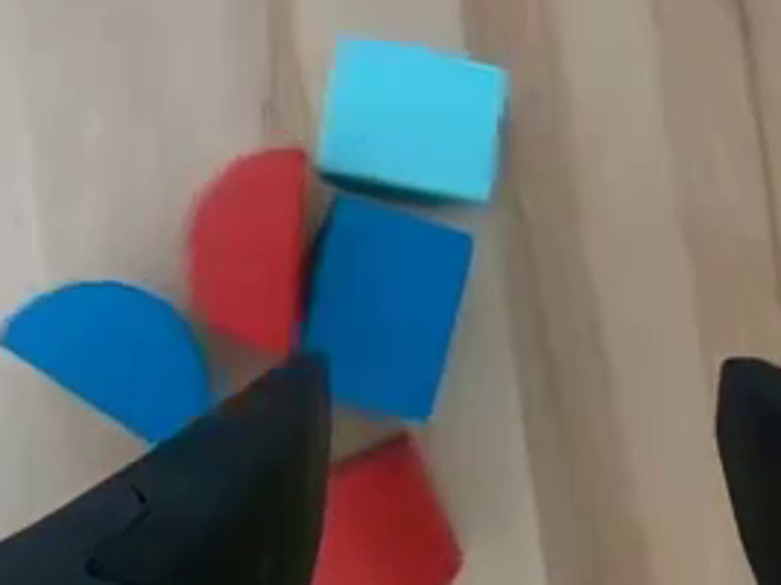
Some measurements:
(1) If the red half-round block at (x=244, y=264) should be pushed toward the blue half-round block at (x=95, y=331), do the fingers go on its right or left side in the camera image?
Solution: right
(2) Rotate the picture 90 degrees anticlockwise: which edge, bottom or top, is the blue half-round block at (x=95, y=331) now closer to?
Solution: bottom
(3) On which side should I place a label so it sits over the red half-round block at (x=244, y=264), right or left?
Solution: left
